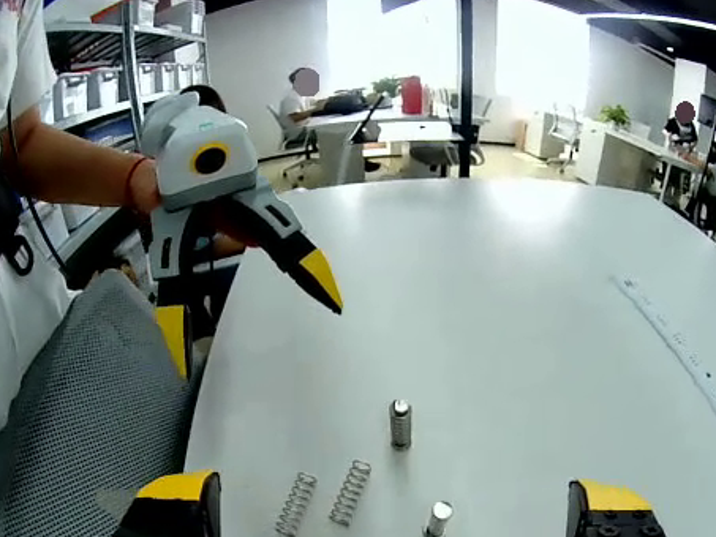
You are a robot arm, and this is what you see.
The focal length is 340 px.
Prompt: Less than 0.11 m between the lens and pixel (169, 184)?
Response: No.

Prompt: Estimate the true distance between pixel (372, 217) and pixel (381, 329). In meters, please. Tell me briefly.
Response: approx 0.30 m

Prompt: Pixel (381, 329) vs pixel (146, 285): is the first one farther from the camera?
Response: No.

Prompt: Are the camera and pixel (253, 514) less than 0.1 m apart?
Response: No.

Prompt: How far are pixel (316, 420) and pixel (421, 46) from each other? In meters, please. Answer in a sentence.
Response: It comes to 4.41 m.

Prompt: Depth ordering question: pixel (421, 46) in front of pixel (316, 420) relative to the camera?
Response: No.

